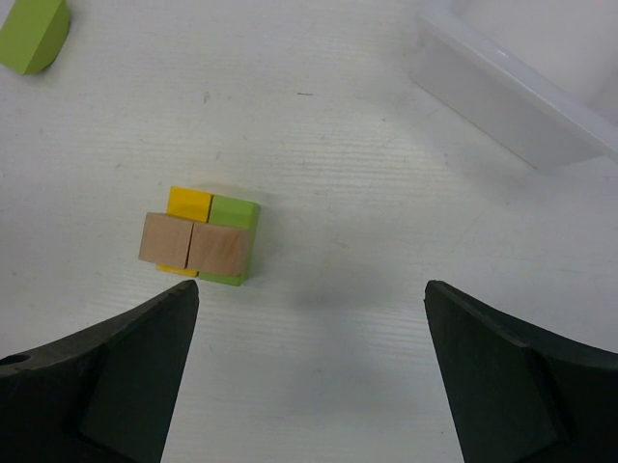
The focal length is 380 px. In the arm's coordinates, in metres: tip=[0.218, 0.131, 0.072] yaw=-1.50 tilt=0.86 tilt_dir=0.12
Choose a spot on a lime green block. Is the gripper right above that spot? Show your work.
Lime green block: pixel (35, 29)
Going straight down, the gripper lands at: (321, 263)
Gap right in the picture ≈ -0.169 m
Gap up in the picture ≈ 0.139 m
Picture right, in the arm's axes = (cos(yaw), sin(yaw)) = (cos(-1.50), sin(-1.50)) = (0.071, -0.997)
Picture up, in the arm's axes = (-sin(yaw), cos(yaw)) = (0.997, 0.071)
Move = gap right × picture right + gap up × picture up = -0.169 × (0.071, -0.997) + 0.139 × (0.997, 0.071) = (0.127, 0.178) m
New position = tip + move = (0.218, 0.131) + (0.127, 0.178) = (0.345, 0.309) m
Length of the move = √(0.127² + 0.178²) = 0.219 m
Lined up (within 0.02 m)? 0.219 ≥ 0.02, so no
